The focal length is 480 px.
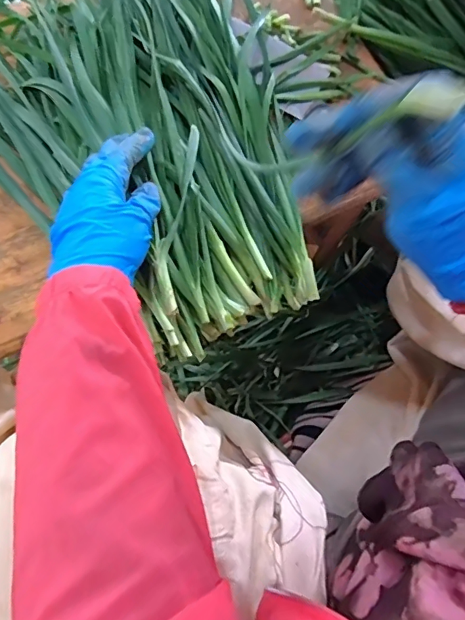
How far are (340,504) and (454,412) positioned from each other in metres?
0.148

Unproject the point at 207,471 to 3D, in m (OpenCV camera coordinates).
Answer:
(-0.019, 0.114, 0.346)

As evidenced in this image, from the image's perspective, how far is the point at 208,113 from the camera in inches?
17.30

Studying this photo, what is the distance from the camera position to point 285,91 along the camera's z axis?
1.601 ft

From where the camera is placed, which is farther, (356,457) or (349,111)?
(356,457)

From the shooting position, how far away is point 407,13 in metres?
0.550

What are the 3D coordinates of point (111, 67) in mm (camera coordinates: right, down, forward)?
(-117, -234, 442)

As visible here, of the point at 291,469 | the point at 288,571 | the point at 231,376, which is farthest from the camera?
the point at 231,376

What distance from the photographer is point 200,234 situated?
406 mm

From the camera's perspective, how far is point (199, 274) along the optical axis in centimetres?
38.9

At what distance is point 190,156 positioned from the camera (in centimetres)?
42.2

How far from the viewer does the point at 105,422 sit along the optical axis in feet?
0.842

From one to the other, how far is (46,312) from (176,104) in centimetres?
27.2

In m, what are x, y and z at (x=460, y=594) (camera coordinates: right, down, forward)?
(0.112, 0.140, 0.253)

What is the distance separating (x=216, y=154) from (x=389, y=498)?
12.20 inches

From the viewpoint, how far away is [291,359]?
72.2 centimetres

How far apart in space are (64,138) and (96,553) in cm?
35.7

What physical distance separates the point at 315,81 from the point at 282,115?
0.163 feet

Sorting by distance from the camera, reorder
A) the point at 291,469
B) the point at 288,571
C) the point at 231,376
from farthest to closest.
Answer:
the point at 231,376
the point at 291,469
the point at 288,571

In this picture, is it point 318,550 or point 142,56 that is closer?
point 318,550

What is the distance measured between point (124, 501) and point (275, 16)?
1.683ft

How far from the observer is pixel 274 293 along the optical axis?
419 mm

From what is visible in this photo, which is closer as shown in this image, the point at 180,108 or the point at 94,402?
the point at 94,402
